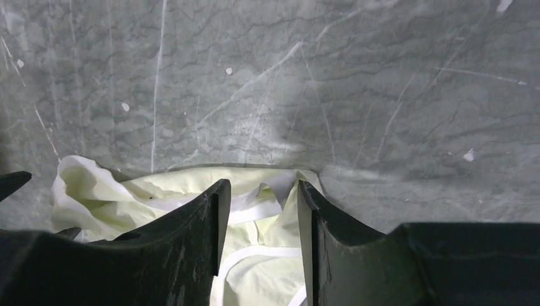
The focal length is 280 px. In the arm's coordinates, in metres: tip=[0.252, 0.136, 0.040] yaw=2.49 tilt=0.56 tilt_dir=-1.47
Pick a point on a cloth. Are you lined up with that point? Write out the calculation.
Cloth: at (106, 206)
Spot straight below the gripper: (285, 160)
Offset right in the picture ≈ -0.169 m
Offset up in the picture ≈ -0.076 m
Picture right, in the arm's axes = (cos(yaw), sin(yaw)) = (cos(2.49), sin(2.49)) = (-0.795, 0.606)
Picture up, in the arm's axes = (-sin(yaw), cos(yaw)) = (-0.606, -0.795)
Move = offset right × picture right + offset up × picture up = -0.169 × (-0.795, 0.606) + (-0.076) × (-0.606, -0.795) = (0.180, -0.042) m
New position = tip + move = (0.252, 0.136) + (0.180, -0.042) = (0.432, 0.094) m
Distance to move = √(0.180² + (-0.042)²) = 0.185 m
Lined up (within 0.02 m)? 0.185 ≥ 0.02, so no
